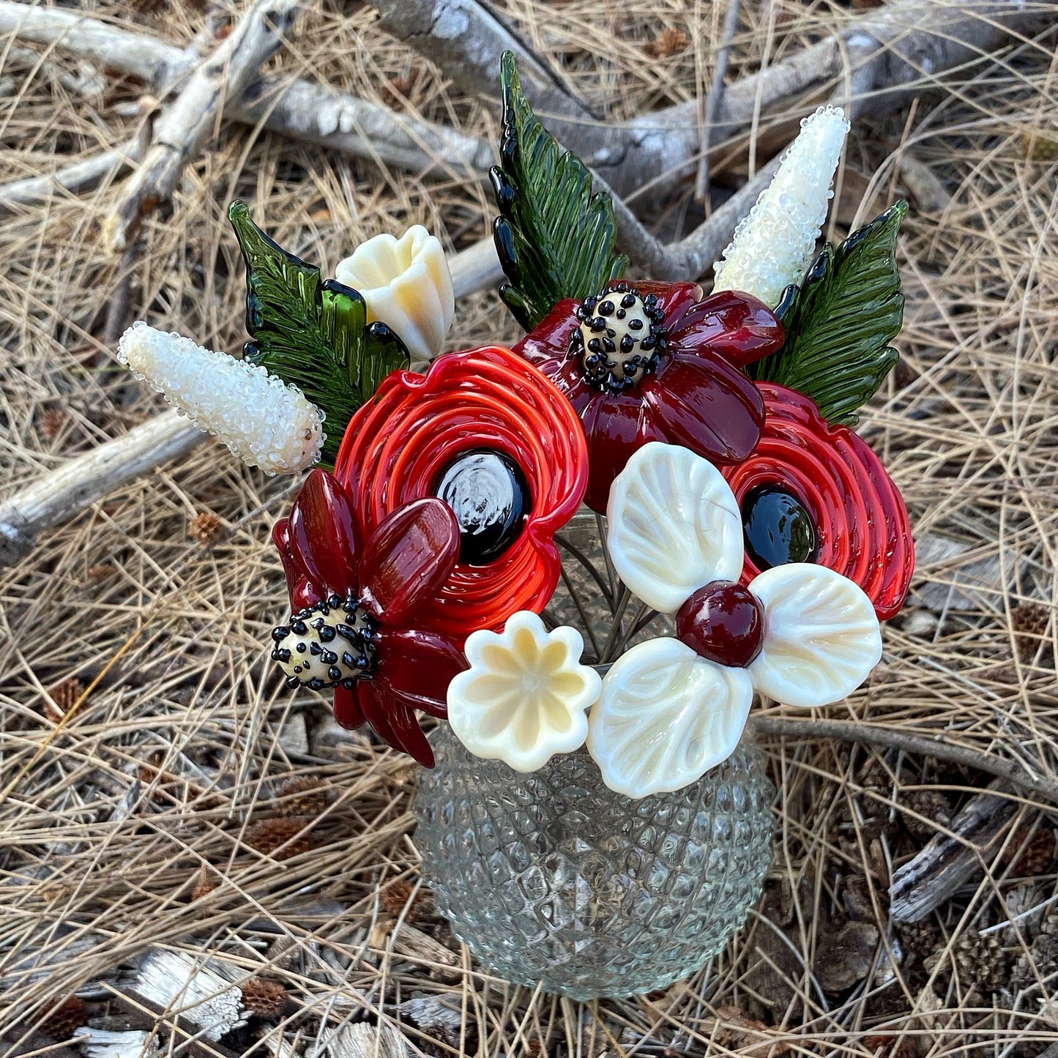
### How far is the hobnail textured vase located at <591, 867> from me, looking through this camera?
About 41.9 cm

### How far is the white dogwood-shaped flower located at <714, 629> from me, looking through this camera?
About 34.2 cm

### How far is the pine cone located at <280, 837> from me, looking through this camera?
About 49.8 cm

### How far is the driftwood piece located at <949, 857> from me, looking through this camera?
About 48.3 cm

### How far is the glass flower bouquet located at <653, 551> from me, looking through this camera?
About 34.7 cm

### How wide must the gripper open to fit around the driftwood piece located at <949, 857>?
About 1.8 cm

